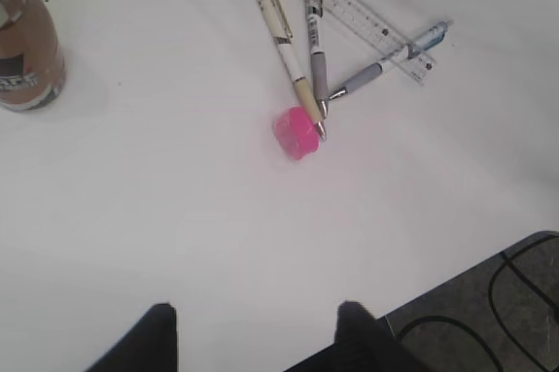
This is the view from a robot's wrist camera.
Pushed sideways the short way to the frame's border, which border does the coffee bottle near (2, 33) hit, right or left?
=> left
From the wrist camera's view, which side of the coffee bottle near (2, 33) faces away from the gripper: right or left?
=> left
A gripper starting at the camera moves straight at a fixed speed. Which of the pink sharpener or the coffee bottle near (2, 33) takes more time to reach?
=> the pink sharpener
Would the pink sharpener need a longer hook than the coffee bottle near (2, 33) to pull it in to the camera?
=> yes
